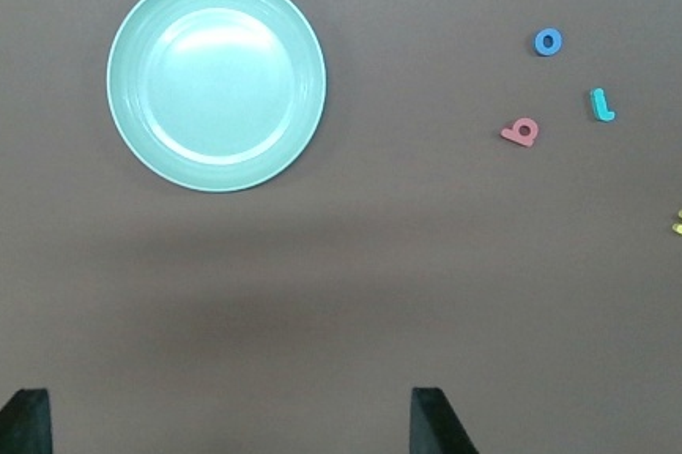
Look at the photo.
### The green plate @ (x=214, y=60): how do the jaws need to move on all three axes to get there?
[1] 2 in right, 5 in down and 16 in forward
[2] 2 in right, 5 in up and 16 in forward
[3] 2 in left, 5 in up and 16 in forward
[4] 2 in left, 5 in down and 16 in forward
3

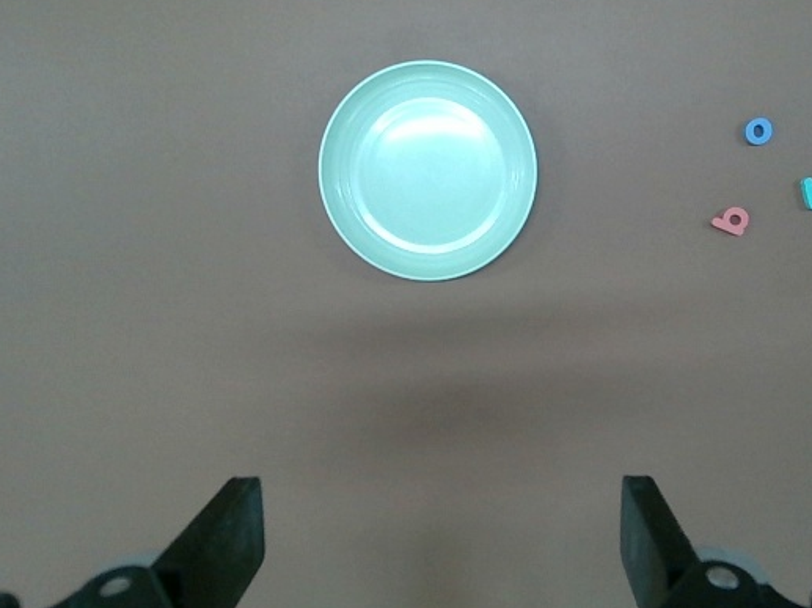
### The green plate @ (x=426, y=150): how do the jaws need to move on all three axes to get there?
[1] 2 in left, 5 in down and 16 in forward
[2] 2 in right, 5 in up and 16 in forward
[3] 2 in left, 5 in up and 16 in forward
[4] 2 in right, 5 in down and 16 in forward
3

